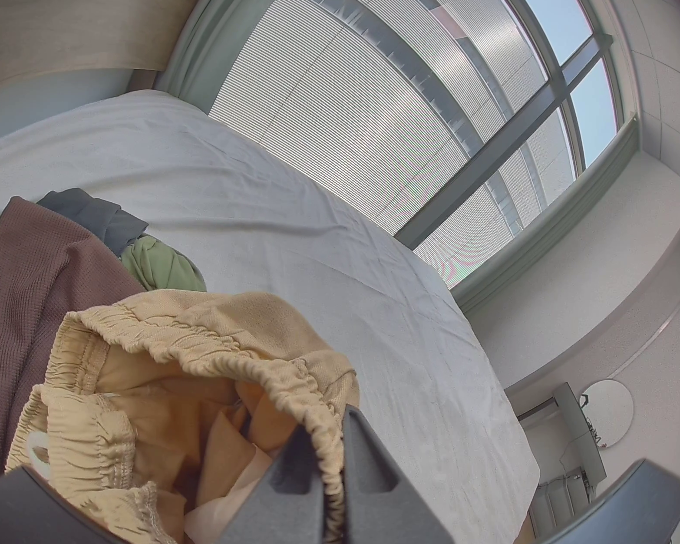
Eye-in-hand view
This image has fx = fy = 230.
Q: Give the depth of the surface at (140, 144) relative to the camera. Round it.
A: 34 cm
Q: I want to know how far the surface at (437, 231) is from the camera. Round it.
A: 145 cm
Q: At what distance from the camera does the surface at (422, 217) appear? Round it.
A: 142 cm
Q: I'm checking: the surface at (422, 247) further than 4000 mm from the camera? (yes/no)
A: no
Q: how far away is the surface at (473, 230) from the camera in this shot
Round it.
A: 150 cm
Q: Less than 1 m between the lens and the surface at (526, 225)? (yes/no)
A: no
